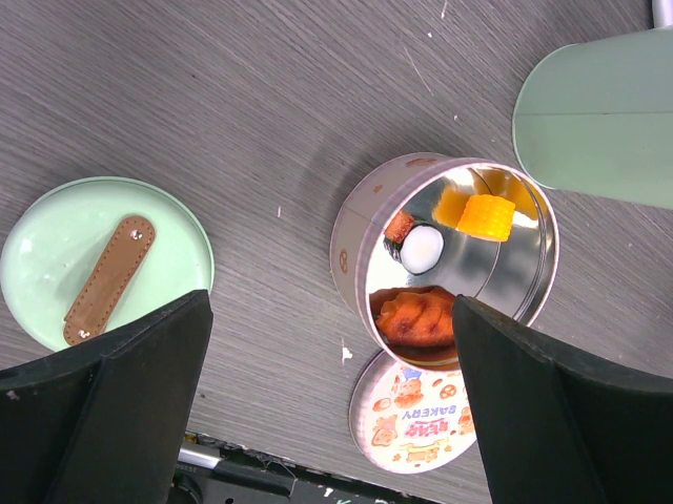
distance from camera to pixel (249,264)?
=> 26.9 cm.
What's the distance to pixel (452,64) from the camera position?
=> 27.4 cm.
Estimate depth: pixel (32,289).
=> 21.1 cm.
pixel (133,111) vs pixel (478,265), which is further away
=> Pixel (478,265).
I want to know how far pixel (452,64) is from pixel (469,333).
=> 21.2 cm.
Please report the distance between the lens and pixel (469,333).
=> 13.1 cm.
